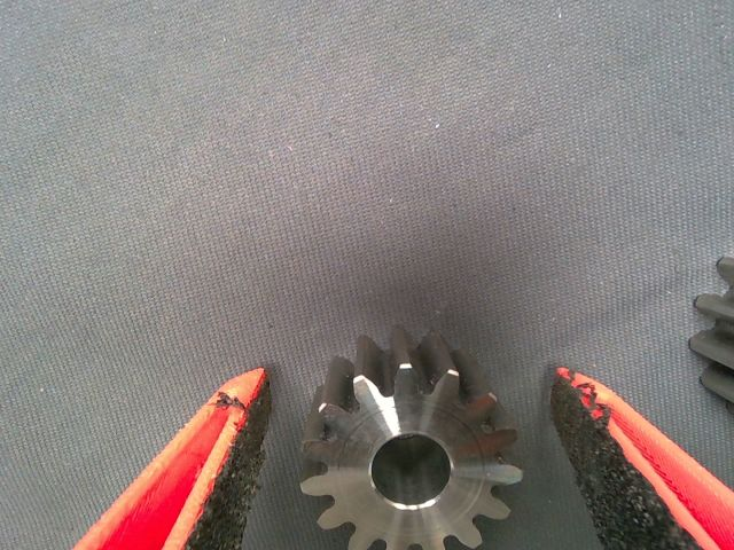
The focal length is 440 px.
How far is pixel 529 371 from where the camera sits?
10.4 centimetres

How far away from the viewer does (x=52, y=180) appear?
97 millimetres

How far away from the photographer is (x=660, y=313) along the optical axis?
103 mm

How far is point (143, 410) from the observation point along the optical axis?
0.344ft

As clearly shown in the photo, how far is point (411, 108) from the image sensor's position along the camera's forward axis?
9.5 centimetres

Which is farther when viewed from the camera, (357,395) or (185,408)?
(185,408)

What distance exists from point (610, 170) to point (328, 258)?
0.217 ft

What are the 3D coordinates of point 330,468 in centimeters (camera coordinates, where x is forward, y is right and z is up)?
(8.1, -0.8, -3.7)

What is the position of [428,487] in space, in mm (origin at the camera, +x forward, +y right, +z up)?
(84, 10, -42)

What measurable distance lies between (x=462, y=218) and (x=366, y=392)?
44 millimetres

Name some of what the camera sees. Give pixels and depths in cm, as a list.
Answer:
- smaller gear (410,460): 8.6 cm

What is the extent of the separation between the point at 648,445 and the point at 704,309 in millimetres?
50

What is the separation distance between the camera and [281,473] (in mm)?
108

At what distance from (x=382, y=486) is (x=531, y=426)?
4.3 cm

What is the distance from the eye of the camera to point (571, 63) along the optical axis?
0.311ft

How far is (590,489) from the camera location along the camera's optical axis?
0.253 feet
